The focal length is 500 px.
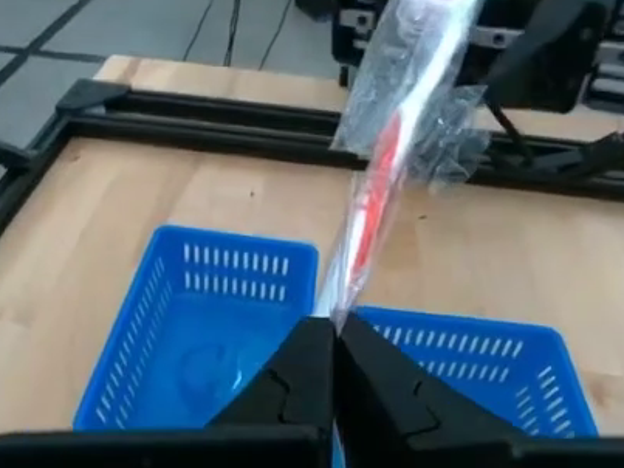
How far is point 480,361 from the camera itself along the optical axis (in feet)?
1.08

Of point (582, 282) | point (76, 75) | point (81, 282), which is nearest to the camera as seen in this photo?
point (81, 282)

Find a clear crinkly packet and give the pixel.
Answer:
(398, 126)

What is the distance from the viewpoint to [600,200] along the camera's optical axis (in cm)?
50.4

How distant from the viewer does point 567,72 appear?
0.25 meters

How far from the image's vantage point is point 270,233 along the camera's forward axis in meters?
0.43

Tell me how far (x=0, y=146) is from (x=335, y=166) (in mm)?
303

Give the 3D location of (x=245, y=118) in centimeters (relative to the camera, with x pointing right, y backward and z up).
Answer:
(-7.1, -52.3, 12.1)

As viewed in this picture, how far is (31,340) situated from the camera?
0.33 meters

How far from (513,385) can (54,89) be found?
7.325ft

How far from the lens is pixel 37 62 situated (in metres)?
2.20

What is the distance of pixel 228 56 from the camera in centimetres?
229.9

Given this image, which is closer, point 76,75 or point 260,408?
point 260,408

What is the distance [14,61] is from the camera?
219.3 centimetres

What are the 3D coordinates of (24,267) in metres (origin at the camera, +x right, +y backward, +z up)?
(-0.221, -0.370, -0.026)

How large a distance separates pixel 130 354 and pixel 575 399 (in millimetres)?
254

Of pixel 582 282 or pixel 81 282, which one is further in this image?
pixel 582 282

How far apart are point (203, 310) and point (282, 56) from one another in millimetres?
2206
